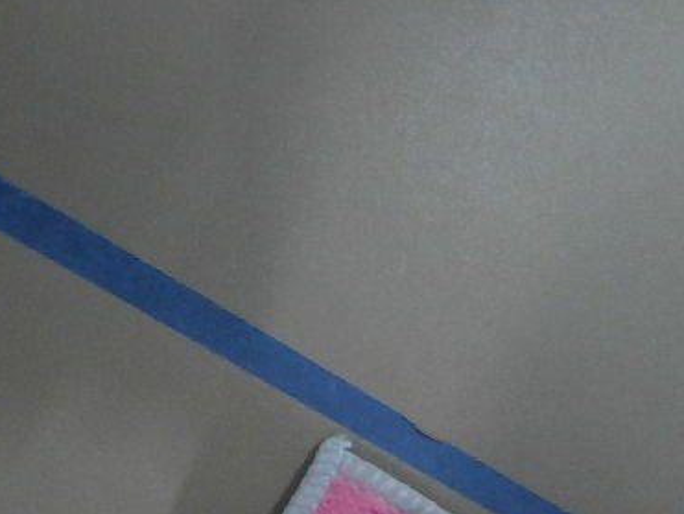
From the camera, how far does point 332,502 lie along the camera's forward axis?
0.691 feet

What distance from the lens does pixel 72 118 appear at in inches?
7.53

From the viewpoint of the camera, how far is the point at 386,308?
0.220 metres

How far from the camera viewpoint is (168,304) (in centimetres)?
19.8

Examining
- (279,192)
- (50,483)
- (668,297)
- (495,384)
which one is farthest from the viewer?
(668,297)

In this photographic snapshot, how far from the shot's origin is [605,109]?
0.248m

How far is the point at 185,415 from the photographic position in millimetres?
200

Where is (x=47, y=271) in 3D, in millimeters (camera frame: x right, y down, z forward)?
(-65, 3, 189)

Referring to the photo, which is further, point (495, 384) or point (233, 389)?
point (495, 384)

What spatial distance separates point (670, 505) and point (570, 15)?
14.6 cm

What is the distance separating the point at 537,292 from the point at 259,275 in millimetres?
81

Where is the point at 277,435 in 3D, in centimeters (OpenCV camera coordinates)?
(-1.6, 4.4, 20.8)

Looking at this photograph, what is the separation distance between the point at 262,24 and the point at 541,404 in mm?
126

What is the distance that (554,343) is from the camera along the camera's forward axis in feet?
0.787

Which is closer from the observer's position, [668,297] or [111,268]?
[111,268]

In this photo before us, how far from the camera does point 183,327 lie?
20.0cm

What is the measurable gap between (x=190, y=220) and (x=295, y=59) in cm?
4.8

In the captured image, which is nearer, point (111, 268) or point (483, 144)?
point (111, 268)

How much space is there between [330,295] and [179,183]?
4.7cm

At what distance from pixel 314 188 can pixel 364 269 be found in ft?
0.080

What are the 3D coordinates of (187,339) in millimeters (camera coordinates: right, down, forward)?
(-36, 19, 200)

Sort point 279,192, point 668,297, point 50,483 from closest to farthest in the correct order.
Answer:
point 50,483 < point 279,192 < point 668,297

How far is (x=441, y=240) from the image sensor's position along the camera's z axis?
227 millimetres
